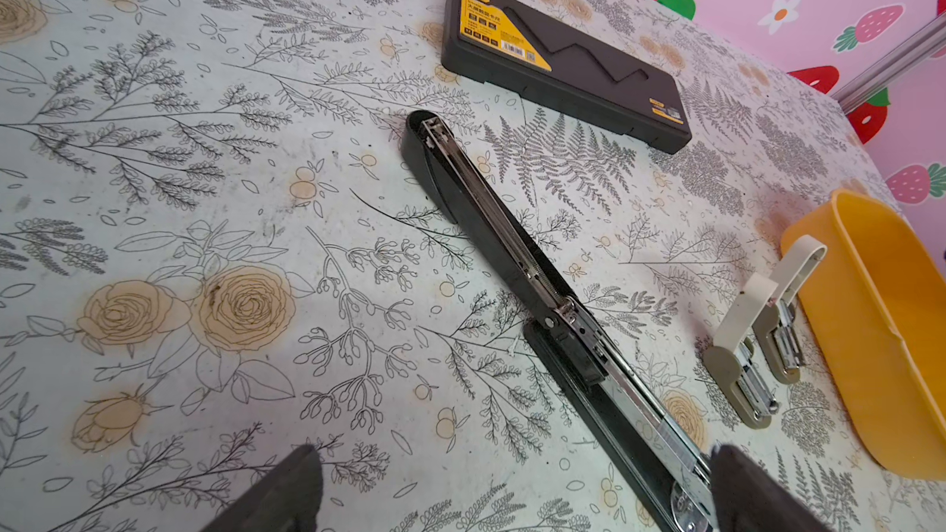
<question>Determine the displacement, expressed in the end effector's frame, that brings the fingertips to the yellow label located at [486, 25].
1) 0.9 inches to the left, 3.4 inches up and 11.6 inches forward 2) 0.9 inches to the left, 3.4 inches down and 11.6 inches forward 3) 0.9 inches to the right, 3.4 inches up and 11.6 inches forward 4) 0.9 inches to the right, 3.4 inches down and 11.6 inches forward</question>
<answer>1) 0.9 inches to the left, 3.4 inches up and 11.6 inches forward</answer>
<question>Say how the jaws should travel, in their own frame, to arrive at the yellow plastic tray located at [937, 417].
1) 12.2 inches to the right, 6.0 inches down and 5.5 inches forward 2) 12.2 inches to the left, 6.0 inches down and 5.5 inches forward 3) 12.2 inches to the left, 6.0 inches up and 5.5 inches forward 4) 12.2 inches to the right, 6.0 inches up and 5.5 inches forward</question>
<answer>1) 12.2 inches to the right, 6.0 inches down and 5.5 inches forward</answer>
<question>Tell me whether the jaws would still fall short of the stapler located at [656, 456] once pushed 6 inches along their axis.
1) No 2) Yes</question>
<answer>1) No</answer>
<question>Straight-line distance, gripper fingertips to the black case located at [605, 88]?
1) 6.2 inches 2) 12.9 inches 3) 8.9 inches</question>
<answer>2) 12.9 inches</answer>
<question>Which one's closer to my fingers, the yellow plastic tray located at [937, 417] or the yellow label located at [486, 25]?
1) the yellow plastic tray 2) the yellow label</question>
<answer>2) the yellow label</answer>
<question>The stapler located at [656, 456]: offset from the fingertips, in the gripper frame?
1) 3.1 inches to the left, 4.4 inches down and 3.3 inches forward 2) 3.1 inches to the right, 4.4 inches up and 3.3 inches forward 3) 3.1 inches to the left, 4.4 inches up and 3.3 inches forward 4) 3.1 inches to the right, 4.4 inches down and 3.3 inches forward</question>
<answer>4) 3.1 inches to the right, 4.4 inches down and 3.3 inches forward</answer>
